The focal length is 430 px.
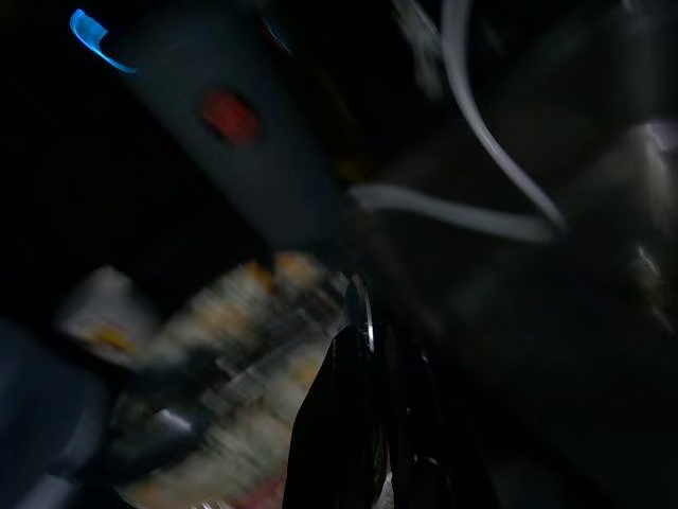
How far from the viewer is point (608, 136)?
545mm

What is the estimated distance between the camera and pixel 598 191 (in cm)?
54.5

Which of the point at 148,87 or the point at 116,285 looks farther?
the point at 116,285

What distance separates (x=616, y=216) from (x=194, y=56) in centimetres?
50.8

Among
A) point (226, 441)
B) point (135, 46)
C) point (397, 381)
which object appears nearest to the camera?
point (397, 381)

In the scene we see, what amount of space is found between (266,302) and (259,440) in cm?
10.3

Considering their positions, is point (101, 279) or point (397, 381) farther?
point (101, 279)

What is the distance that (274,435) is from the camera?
22.6 cm

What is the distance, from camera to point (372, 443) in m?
0.073

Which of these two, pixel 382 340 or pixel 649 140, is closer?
pixel 382 340

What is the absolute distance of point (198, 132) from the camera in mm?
361

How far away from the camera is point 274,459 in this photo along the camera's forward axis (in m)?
0.217

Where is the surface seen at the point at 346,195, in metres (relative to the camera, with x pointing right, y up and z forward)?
(0.002, 0.063, 0.455)

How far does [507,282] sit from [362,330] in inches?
17.64

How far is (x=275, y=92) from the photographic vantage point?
36.7 cm

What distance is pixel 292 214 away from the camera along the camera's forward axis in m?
0.419

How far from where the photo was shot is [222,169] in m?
0.386

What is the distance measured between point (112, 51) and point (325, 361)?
358 millimetres

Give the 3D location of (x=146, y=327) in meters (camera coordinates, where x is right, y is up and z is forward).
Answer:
(-0.205, -0.074, 0.442)

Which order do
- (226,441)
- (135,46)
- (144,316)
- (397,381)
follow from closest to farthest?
1. (397,381)
2. (226,441)
3. (135,46)
4. (144,316)

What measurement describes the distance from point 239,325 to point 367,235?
0.203 metres

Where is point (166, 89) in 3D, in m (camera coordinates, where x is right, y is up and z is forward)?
(-0.143, 0.133, 0.341)

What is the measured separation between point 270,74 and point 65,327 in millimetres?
333
